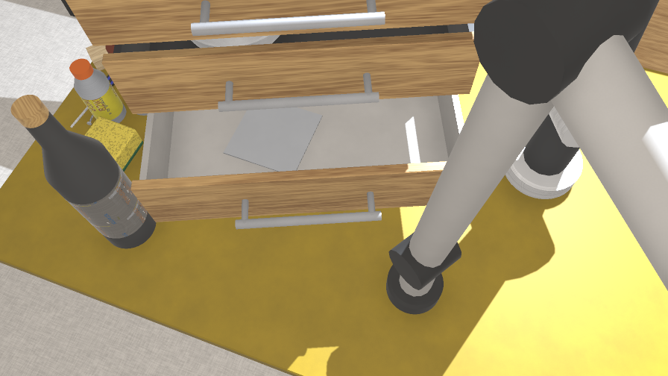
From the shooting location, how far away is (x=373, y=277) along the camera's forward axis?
775 mm

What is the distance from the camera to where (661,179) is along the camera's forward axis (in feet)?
0.859

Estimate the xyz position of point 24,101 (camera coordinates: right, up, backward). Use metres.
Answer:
(-0.317, 0.089, -0.558)

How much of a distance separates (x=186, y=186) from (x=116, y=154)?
290mm

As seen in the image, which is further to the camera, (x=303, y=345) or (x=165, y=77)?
(x=303, y=345)

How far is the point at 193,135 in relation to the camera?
738 mm

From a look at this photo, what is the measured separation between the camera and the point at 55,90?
2.005 meters

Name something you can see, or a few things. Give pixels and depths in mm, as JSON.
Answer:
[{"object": "bottle", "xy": [86, 176], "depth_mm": 635}, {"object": "tile", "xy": [273, 137], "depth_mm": 731}]

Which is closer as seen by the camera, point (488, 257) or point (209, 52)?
point (209, 52)

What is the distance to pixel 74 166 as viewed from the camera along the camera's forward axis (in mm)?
621

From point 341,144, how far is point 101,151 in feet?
0.979

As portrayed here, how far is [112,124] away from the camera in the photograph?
0.860 meters

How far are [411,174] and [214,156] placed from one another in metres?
0.272

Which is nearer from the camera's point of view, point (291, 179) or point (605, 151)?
point (605, 151)

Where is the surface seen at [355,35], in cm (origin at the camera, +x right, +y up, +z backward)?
(2.7, 18.7, -66.9)

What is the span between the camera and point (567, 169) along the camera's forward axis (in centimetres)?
80.7

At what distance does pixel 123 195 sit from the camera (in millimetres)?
706

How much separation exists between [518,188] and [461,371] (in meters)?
0.288
